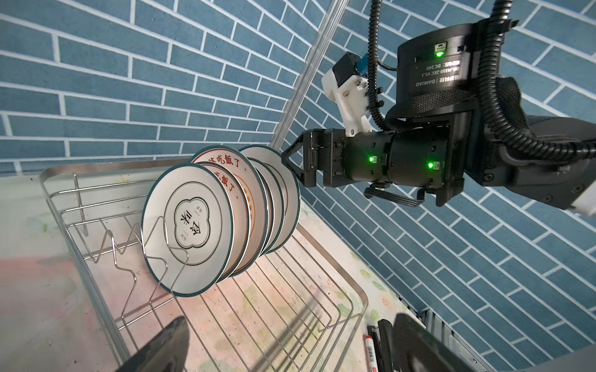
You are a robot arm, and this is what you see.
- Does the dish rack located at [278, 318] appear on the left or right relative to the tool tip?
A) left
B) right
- A) left
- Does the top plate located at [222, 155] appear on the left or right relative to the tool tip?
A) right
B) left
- B) left
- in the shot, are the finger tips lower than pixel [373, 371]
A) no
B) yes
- A) no
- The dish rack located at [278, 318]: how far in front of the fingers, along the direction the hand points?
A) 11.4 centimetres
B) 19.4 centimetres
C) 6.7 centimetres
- B) 19.4 centimetres
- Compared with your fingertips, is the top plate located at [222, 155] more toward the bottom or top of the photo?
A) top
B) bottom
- A) top
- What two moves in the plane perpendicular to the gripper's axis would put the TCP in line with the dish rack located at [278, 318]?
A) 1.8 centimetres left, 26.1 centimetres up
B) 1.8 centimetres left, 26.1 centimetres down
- B) 1.8 centimetres left, 26.1 centimetres down
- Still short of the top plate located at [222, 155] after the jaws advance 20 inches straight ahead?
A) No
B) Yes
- A) No
